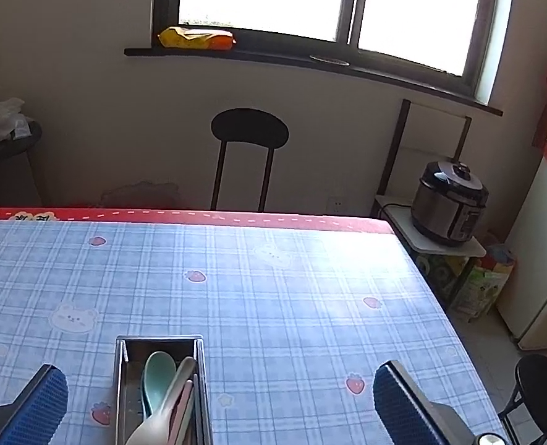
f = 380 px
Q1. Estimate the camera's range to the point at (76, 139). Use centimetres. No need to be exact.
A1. approximately 122 centimetres

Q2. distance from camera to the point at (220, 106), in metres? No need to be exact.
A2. approximately 1.29 metres

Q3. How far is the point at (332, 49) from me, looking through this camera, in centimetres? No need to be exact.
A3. approximately 137 centimetres

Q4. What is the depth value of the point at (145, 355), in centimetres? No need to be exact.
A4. approximately 40 centimetres

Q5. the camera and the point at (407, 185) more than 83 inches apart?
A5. no

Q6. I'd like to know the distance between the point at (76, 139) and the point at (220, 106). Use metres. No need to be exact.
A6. approximately 0.53 metres

